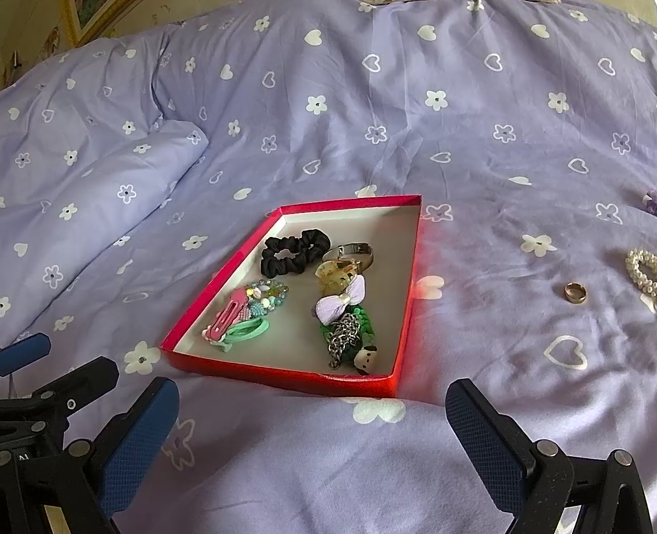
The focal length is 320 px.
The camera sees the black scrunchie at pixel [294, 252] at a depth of 0.391 meters.
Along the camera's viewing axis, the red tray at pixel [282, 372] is 0.209 meters out.
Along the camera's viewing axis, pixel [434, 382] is 0.196 meters out.
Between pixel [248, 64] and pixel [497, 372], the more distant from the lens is pixel [248, 64].
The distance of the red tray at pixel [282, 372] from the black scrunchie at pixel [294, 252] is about 0.202 meters.
